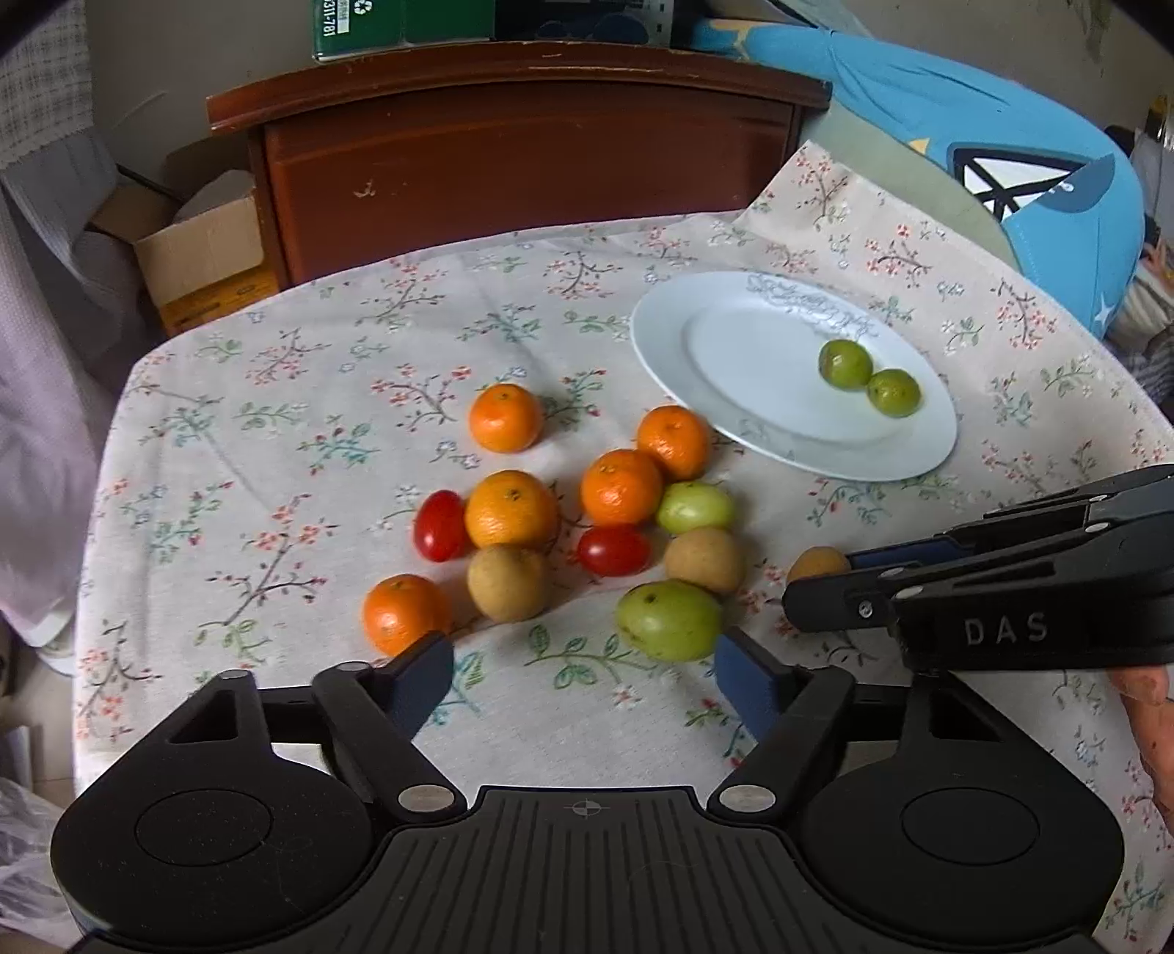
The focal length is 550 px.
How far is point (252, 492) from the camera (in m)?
0.22
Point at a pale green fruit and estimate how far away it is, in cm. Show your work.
Pixel: (694, 505)
Edges: (658, 511), (734, 502)
Size in pixels = √((734 − 658)² + (511 − 502)²) = 77 px
Physical size ≈ 3.1 cm
Distance from the camera = focal length × physical size ÷ size in pixels = 550 × 3.1 ÷ 77 = 22.1 cm
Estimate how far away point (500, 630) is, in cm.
18.7
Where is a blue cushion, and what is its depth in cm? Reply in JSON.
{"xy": [990, 161], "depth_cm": 25.7}
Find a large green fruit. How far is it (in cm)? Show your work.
Pixel: (670, 618)
Edges: (657, 659), (680, 580)
Size in pixels = √((680 − 657)² + (659 − 580)²) = 82 px
Physical size ≈ 2.7 cm
Distance from the camera = focal length × physical size ÷ size in pixels = 550 × 2.7 ÷ 82 = 18.1 cm
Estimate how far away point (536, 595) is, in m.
0.18
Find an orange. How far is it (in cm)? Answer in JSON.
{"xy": [406, 613], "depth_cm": 16.5}
